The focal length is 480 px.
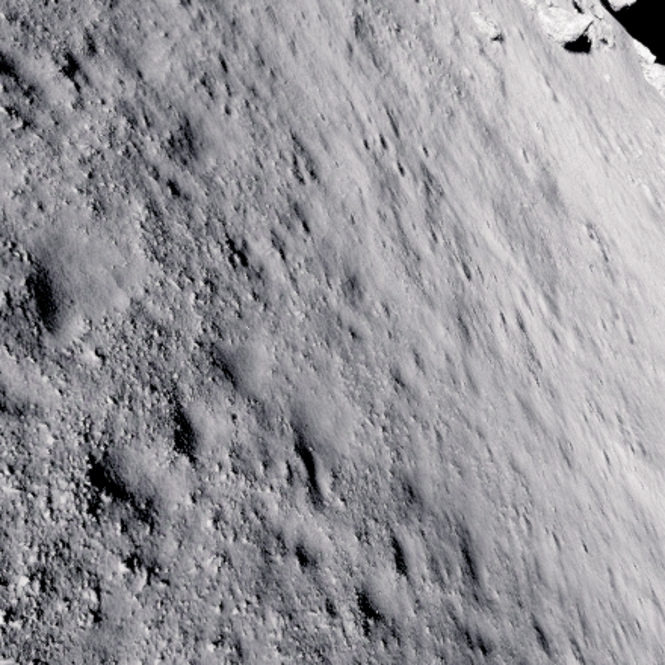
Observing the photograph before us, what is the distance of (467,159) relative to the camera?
17.5 m

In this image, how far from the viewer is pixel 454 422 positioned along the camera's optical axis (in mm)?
10735

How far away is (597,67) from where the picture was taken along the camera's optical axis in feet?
109

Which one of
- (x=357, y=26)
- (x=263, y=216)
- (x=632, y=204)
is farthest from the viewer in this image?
(x=632, y=204)

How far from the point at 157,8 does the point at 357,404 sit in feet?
28.4

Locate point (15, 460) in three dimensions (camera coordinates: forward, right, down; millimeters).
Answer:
(5093, -3088, 1226)

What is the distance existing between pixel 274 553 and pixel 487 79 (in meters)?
22.6

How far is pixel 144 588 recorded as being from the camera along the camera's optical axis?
5411 mm

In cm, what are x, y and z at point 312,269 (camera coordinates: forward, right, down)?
(945, -37, -126)

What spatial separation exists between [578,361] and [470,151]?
8722 millimetres

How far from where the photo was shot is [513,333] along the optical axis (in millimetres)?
14361

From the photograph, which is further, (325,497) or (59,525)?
(325,497)

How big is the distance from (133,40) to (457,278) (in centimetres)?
952

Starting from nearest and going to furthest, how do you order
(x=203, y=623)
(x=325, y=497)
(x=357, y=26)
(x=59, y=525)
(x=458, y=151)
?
(x=59, y=525) < (x=203, y=623) < (x=325, y=497) < (x=357, y=26) < (x=458, y=151)

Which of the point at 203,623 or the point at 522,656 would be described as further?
the point at 522,656

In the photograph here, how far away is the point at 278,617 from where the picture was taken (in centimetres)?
629

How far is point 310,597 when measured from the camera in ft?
21.9

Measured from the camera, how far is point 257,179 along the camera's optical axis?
940 cm

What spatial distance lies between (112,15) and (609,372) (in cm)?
1796

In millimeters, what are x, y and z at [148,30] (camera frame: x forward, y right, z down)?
(8897, -3433, -5696)

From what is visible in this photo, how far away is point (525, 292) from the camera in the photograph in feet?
52.4

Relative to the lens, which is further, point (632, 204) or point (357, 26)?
point (632, 204)

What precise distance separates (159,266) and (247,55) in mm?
6724
